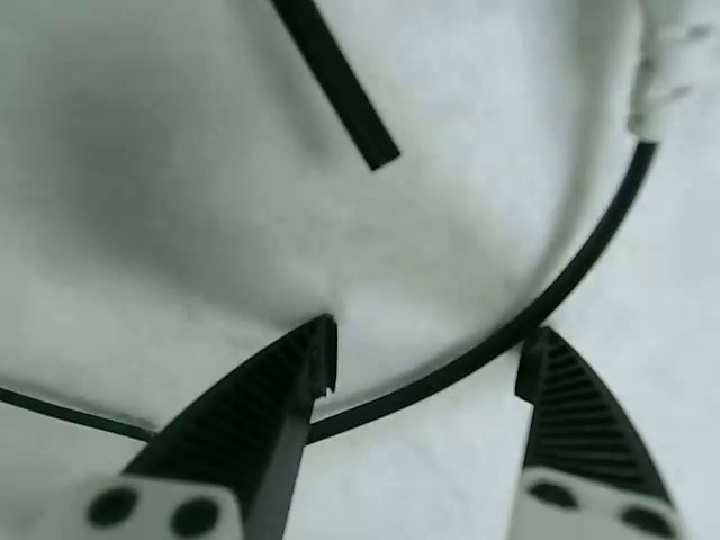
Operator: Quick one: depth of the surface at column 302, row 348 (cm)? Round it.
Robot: 11 cm or so.
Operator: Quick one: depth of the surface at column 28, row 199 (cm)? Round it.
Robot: 10 cm or so.
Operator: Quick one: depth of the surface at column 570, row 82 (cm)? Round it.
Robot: 8 cm or so.
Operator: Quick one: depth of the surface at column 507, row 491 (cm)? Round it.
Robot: 15 cm or so.
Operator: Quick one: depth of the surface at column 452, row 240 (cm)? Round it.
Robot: 10 cm or so.
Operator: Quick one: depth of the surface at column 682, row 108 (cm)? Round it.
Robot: 8 cm or so.
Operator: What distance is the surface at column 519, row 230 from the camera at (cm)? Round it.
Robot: It's about 10 cm away.
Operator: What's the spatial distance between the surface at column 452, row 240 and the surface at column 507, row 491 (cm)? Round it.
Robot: approx 9 cm
